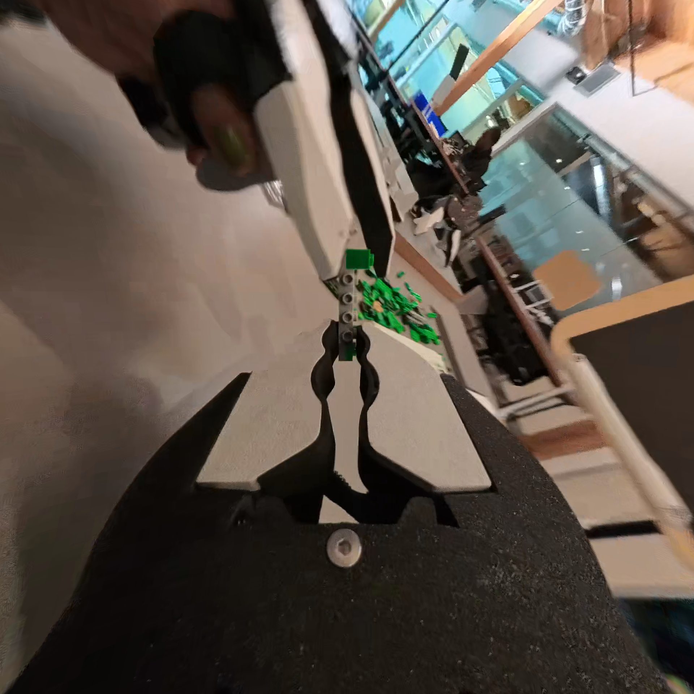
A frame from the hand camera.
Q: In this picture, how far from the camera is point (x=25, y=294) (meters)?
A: I'd estimate 0.131 m.
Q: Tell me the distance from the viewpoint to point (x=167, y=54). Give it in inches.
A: 3.6 in or so.
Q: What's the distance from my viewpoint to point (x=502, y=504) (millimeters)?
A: About 60 mm.
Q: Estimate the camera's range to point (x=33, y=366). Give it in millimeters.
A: About 122 mm from the camera.
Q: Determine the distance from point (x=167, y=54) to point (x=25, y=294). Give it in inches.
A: Somewhere around 4.6 in.
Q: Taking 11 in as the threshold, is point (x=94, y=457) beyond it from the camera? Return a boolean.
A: false
